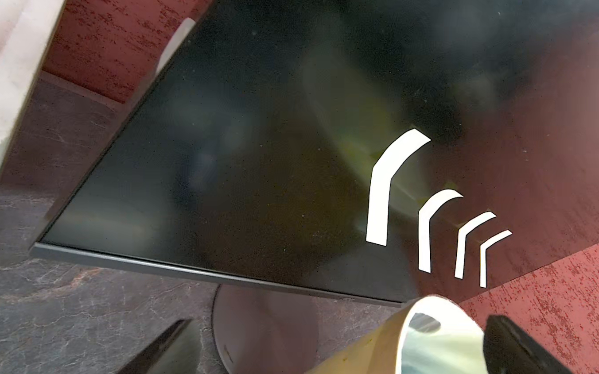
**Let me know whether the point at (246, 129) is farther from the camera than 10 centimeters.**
yes

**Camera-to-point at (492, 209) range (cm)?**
25.7

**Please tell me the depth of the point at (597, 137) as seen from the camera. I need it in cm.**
19.3

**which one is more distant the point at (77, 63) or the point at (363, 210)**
point at (77, 63)

